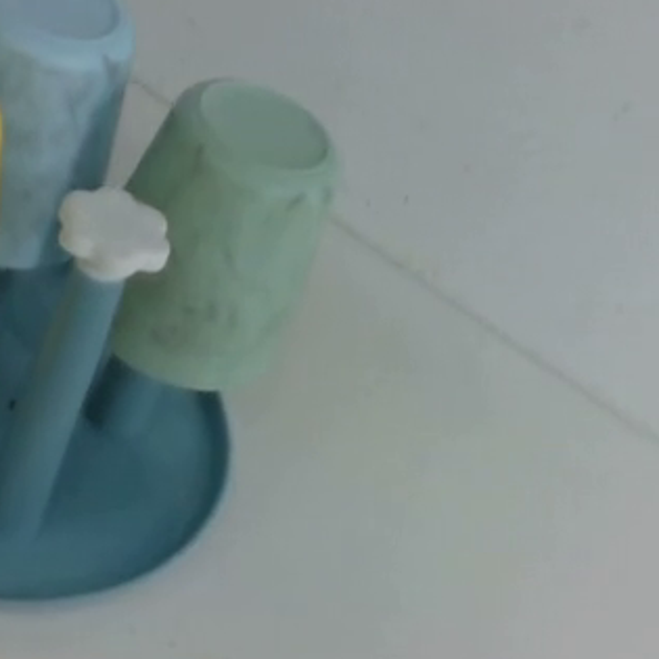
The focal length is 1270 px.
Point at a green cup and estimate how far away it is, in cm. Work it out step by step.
Position in the image: (237, 168)
Opposite edges: (167, 381), (264, 91)
Size in the image = √((264 - 167)² + (381 - 91)²) = 306 px
Physical size ≈ 10.2 cm
Depth = focal length × physical size / size in the image = 1270 × 10.2 / 306 = 42.3 cm
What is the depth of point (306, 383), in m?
0.556
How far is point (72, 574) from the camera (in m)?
0.441
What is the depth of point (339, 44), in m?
0.600
